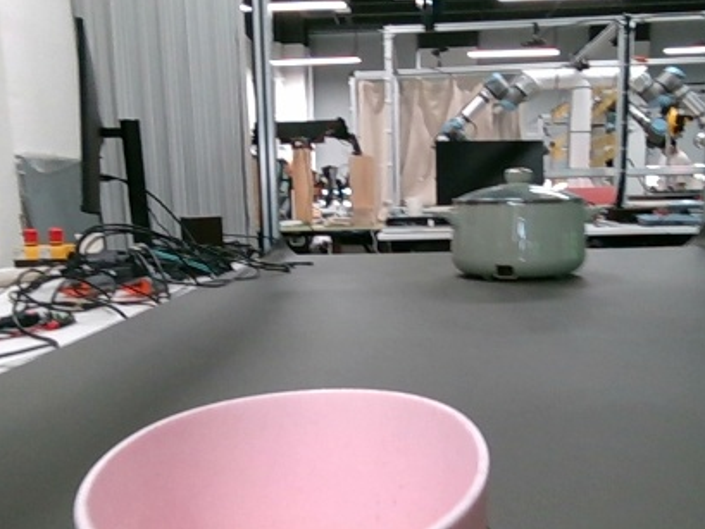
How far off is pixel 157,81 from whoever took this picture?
295.5 cm

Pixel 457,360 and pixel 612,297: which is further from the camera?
pixel 612,297

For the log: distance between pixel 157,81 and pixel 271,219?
143.0 cm

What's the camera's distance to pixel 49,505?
34.2 cm

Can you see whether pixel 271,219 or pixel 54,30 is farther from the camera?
pixel 54,30

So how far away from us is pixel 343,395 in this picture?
14.6 cm

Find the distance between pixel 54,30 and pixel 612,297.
263.0 cm

